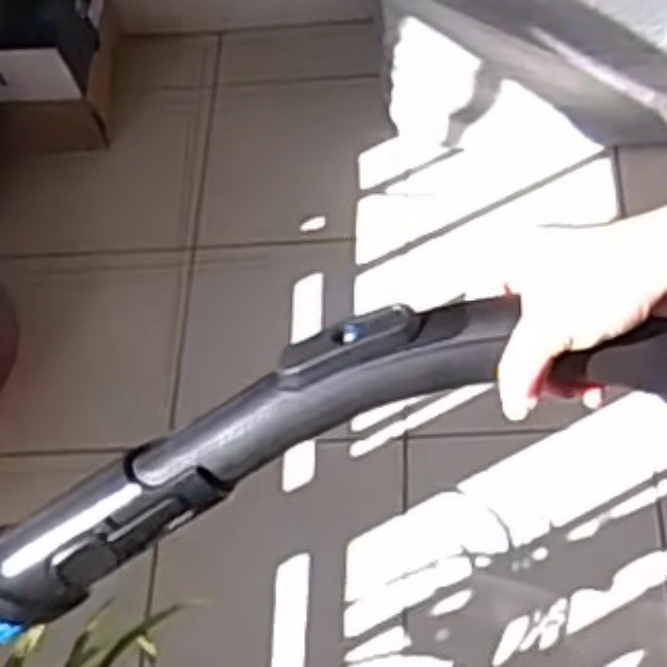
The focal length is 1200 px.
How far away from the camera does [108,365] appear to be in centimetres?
167.7

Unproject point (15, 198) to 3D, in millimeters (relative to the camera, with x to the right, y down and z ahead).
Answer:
(-459, -197, 1763)

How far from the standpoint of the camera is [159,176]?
1783 millimetres

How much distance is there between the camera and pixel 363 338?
1.747ft

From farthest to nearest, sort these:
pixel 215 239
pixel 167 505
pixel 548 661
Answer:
1. pixel 215 239
2. pixel 548 661
3. pixel 167 505

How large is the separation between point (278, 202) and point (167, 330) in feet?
0.794

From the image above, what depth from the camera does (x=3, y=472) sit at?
5.250ft

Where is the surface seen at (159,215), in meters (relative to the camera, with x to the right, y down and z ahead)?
(-0.253, -0.174, 1.765)

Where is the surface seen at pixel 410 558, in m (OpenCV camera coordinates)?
(0.095, 0.272, 1.489)

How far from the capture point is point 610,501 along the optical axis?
1476 millimetres

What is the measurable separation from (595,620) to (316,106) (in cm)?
84.6

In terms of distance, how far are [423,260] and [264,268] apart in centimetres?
23.1

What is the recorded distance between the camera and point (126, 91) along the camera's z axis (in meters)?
1.813

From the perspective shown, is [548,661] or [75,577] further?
[548,661]

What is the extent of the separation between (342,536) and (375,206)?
48.5cm

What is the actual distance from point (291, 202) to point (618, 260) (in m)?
1.251

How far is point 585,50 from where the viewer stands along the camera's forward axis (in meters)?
1.560

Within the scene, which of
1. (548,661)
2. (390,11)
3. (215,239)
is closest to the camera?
(548,661)

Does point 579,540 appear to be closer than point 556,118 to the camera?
Yes

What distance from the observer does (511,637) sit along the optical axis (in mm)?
1427

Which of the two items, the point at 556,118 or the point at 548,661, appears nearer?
the point at 548,661

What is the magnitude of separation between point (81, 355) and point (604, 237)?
125.5 cm

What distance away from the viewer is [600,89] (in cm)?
161.3
